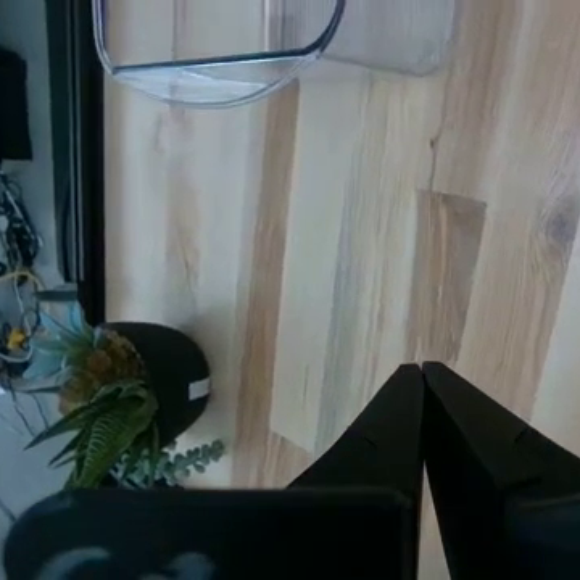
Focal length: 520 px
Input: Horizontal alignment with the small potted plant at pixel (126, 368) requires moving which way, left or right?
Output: Left.
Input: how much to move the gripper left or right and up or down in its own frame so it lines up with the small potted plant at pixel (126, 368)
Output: Left: 17.1 cm; down: 10.7 cm.
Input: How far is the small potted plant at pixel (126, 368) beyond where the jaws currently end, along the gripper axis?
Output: 20.8 cm.
